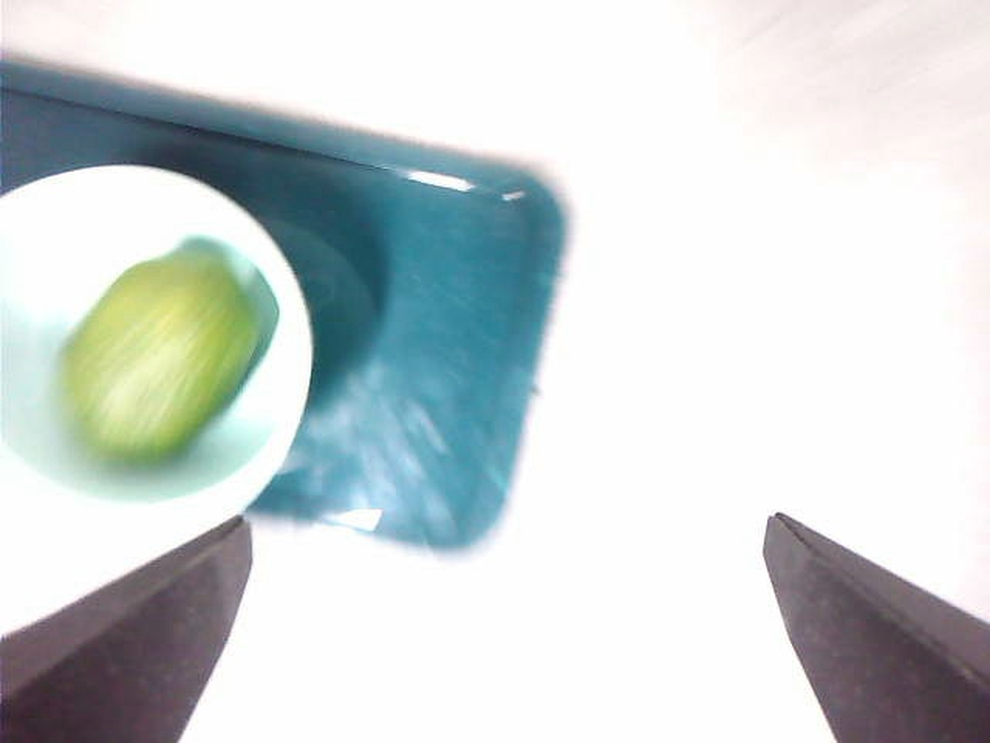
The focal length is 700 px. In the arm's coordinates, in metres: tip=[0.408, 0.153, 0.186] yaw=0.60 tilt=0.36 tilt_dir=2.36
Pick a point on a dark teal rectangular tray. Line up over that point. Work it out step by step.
Dark teal rectangular tray: pixel (421, 248)
Going straight down, the gripper lands at: (534, 436)
Offset right in the picture ≈ -0.045 m
Offset up in the picture ≈ 0.074 m
Picture right, in the arm's axes = (cos(yaw), sin(yaw)) = (cos(0.60), sin(0.60)) = (0.825, 0.565)
Picture up, in the arm's axes = (-sin(yaw), cos(yaw)) = (-0.565, 0.825)
Move = offset right · picture right + offset up · picture up = -0.045 · (0.825, 0.565) + 0.074 · (-0.565, 0.825) = (-0.079, 0.036) m
Target = tip + move = (0.408, 0.153) + (-0.079, 0.036) = (0.329, 0.189) m
Length of the move = √((-0.079)² + 0.036²) = 0.087 m
Lined up before the move (within 0.02 m)? 0.087 ≥ 0.02, so no
